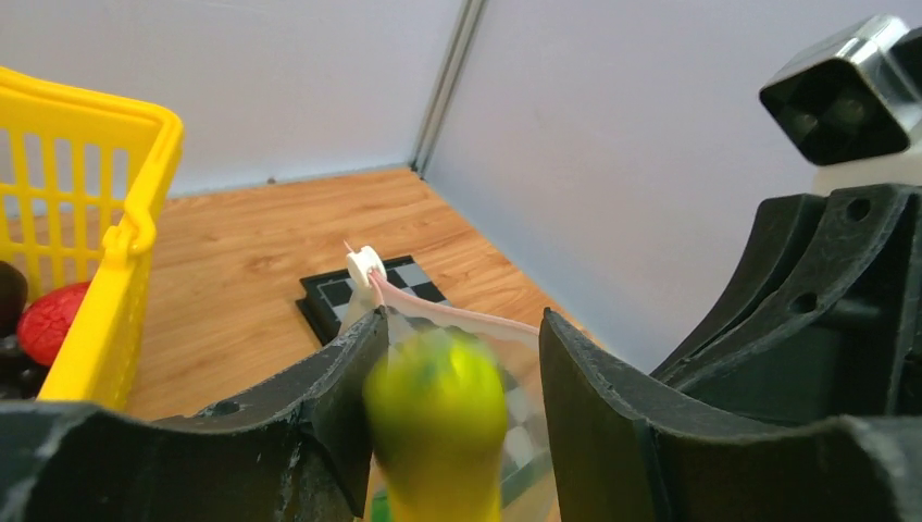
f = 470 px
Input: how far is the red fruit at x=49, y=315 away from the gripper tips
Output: 351 mm
